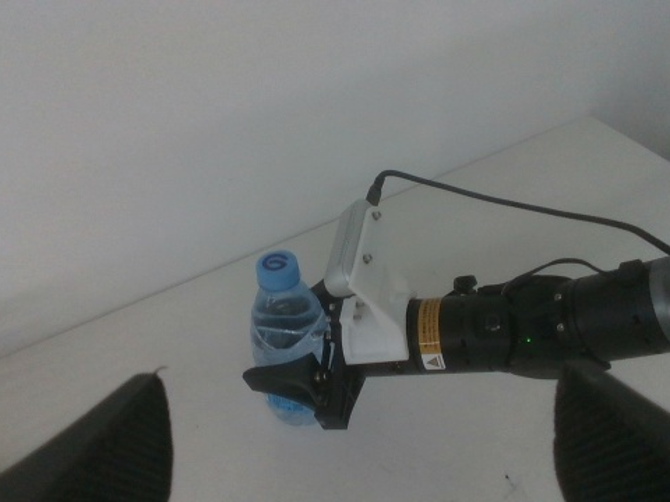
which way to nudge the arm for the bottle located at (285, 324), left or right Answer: left
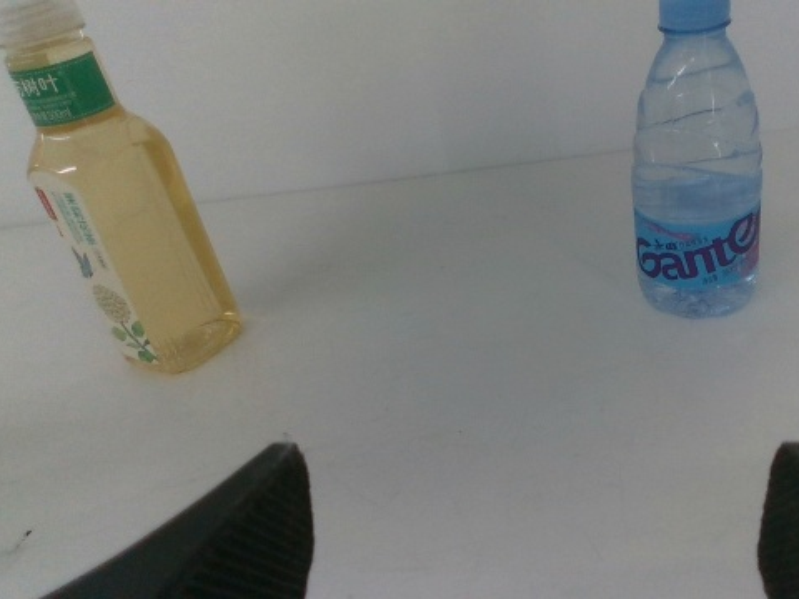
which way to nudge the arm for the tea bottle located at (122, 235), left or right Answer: left
